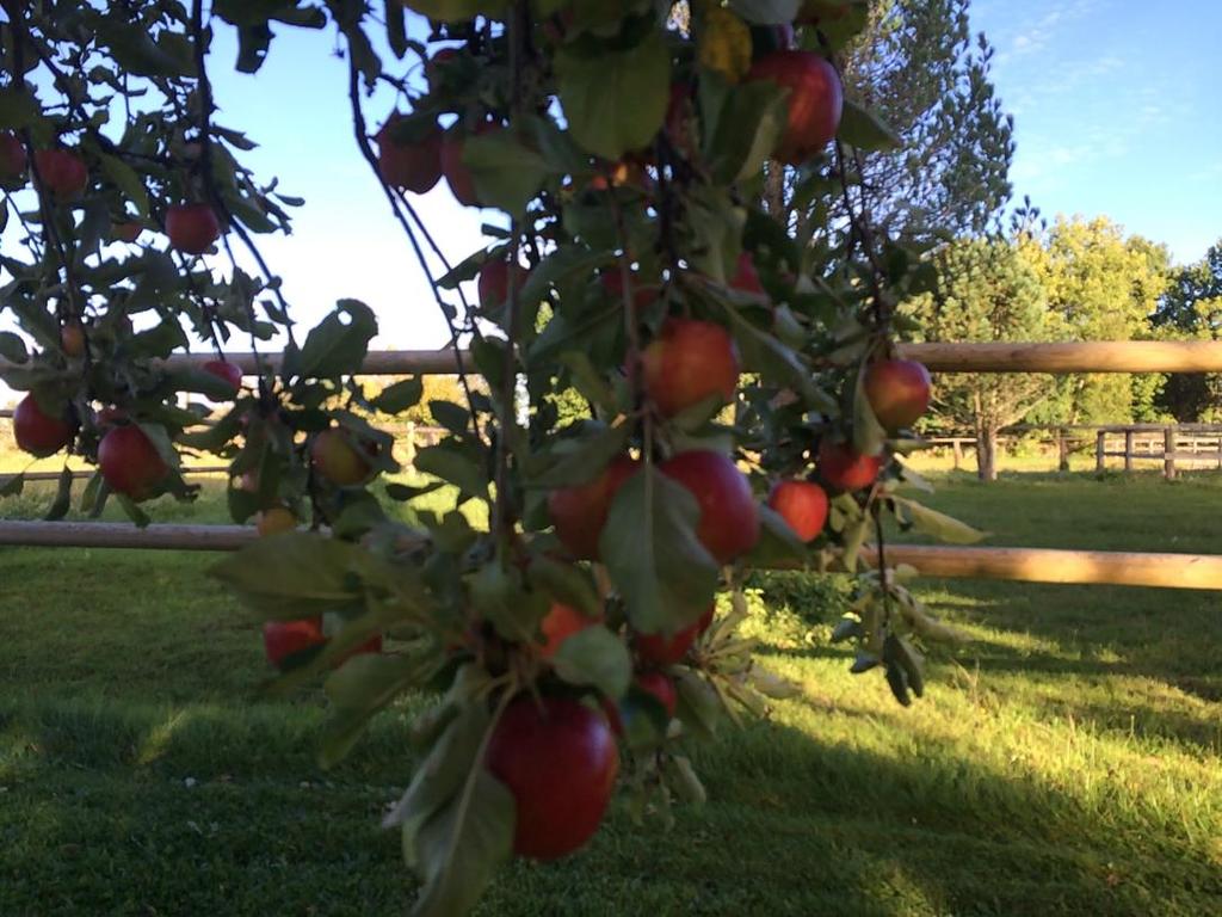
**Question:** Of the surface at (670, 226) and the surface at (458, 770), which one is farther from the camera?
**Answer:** surface at (670, 226)

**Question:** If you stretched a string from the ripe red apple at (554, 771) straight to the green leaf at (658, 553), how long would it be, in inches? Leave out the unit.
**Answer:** 4.4

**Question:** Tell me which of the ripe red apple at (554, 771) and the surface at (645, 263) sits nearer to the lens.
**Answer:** ripe red apple at (554, 771)

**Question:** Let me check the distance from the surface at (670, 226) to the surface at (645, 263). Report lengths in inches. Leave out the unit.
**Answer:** 1.0

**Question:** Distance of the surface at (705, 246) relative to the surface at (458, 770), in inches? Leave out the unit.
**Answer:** 11.6

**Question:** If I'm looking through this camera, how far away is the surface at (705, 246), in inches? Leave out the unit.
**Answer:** 32.5

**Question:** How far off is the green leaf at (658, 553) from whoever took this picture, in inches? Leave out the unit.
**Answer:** 28.4

